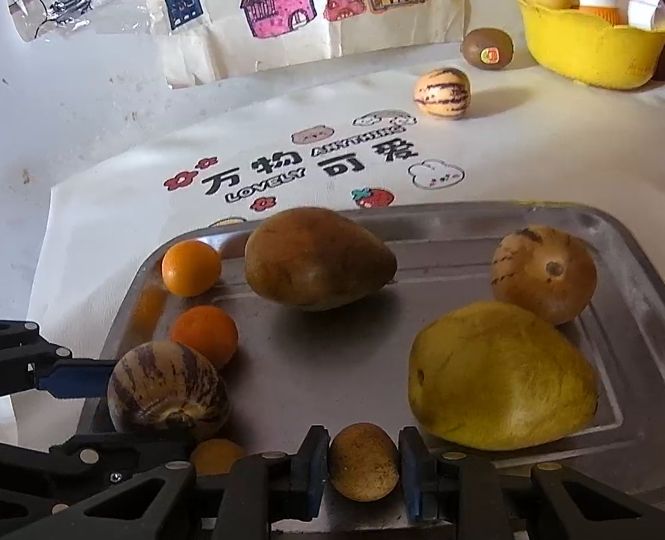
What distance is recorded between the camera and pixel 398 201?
296 millimetres

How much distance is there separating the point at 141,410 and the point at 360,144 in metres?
0.284

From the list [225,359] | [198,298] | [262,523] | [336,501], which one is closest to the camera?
[262,523]

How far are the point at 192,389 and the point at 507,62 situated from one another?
511 millimetres

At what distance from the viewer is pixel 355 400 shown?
18.9 centimetres

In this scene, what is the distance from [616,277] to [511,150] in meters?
0.157

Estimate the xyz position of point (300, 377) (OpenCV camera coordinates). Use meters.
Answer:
(-0.016, 0.051, 0.204)

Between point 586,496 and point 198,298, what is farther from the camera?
point 198,298

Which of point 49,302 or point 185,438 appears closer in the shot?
point 185,438

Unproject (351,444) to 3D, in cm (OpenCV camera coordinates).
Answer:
(0.5, 5.2, 12.5)

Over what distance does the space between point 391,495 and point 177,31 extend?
0.467 metres

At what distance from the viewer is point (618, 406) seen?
0.156m

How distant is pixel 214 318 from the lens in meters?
0.206

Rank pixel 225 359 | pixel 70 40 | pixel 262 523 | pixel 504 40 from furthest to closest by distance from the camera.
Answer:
pixel 504 40 → pixel 70 40 → pixel 225 359 → pixel 262 523

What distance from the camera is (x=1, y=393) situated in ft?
0.486

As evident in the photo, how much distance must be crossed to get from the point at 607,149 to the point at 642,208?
0.294ft

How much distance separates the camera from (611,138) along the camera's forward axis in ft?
1.104

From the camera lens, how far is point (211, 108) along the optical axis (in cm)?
47.2

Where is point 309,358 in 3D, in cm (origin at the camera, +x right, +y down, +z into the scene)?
(-1.1, 4.3, 21.1)

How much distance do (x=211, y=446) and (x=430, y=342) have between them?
0.304 feet

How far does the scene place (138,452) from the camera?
5.63 inches

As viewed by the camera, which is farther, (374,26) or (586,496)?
(374,26)

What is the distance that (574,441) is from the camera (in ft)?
0.490
